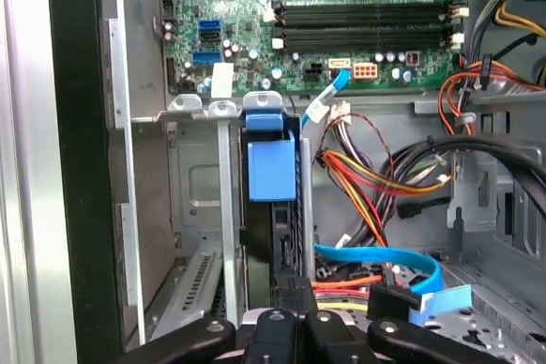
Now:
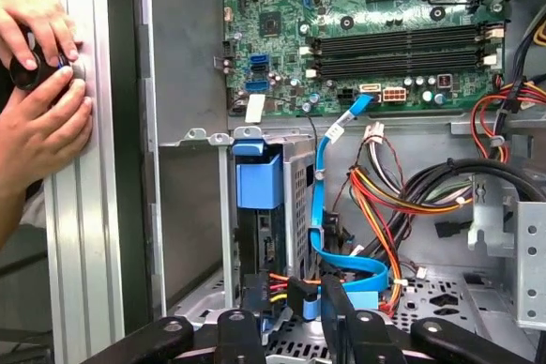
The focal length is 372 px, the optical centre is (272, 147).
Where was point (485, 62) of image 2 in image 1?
[453, 40]
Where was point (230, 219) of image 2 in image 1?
[234, 216]
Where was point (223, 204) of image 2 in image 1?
[226, 196]
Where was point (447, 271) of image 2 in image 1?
hidden
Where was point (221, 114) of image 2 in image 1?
[160, 91]
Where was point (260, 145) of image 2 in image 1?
[280, 117]
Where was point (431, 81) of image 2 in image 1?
[401, 57]
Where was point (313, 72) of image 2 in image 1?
[281, 43]
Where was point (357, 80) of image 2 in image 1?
[323, 54]
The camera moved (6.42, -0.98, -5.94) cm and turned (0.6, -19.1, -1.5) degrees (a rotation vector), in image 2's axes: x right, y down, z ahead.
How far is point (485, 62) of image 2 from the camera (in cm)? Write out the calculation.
In image 1: (453, 40)
Lens distortion: small
Without the rotation = (453, 40) rotated by (-0.6, 19.1, 1.5) degrees = (647, 24)
Shift in x = 647 - 485 = 162 px
Pixels from centre = 647 - 272 = 375 px
Depth = (focal length * move right - pixels from centre * move ahead) / shift = (372 * 6.42 - 375 * (-5.94)) / 162 = (2388.24 - (-2227.5)) / 162 = 4615.74 / 162 = 28.5 cm
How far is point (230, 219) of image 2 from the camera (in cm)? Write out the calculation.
In image 1: (234, 216)
Lens distortion: small
Without the rotation = (234, 216) rotated by (-0.6, 19.1, 1.5) degrees = (358, 222)
Shift in x = 358 - 230 = 128 px
Pixels from centre = 358 - 272 = 86 px
Depth = (focal length * move right - pixels from centre * move ahead) / shift = (372 * 6.42 - 86 * (-5.94)) / 128 = (2388.24 - (-510.84)) / 128 = 2899.08 / 128 = 22.6 cm
